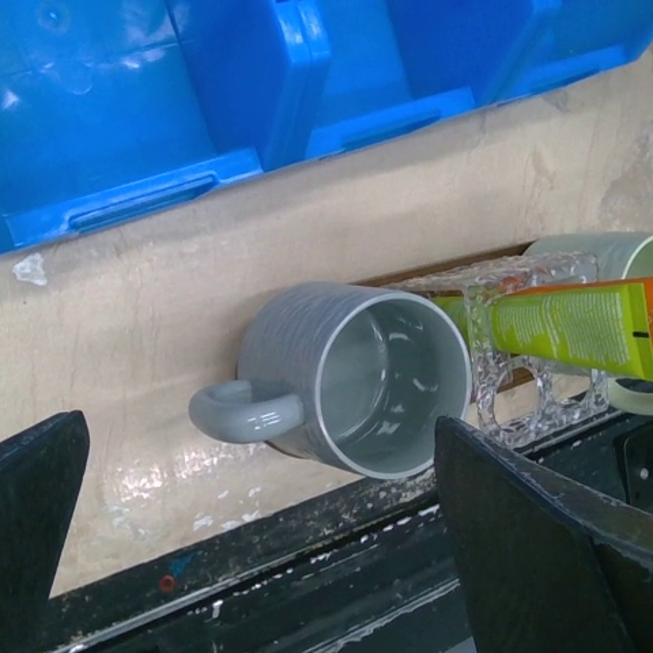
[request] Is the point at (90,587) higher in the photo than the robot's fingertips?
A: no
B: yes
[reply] A
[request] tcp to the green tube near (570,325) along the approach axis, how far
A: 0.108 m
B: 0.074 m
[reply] A
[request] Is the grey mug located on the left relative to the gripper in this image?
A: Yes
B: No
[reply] B
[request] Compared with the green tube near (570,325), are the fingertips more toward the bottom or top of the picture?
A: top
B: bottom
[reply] B
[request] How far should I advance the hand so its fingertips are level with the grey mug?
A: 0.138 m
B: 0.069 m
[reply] A
